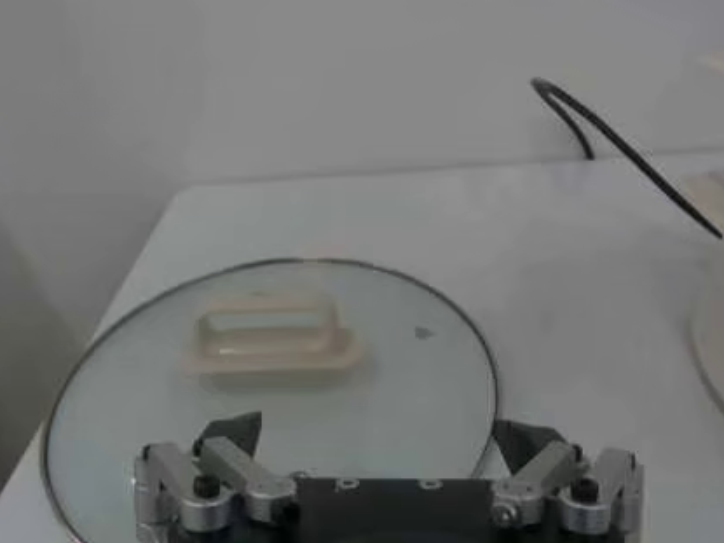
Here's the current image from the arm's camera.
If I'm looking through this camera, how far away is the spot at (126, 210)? Around 65.2 centimeters.
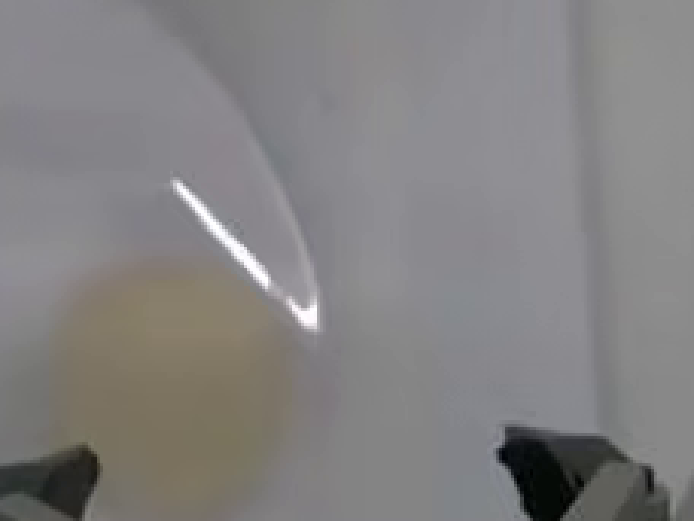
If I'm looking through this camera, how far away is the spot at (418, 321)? Around 42.7 centimeters.
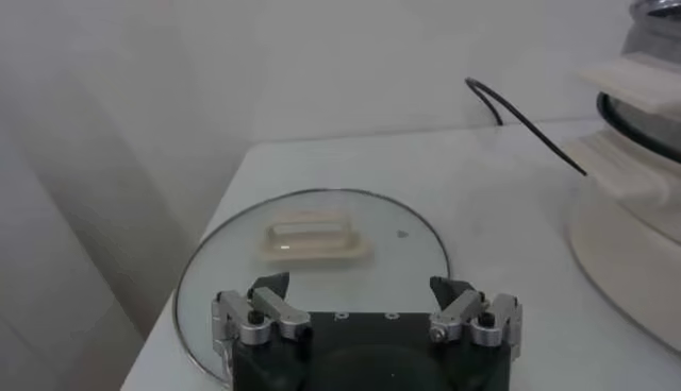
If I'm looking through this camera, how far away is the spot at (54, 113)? Around 61.8 centimeters.
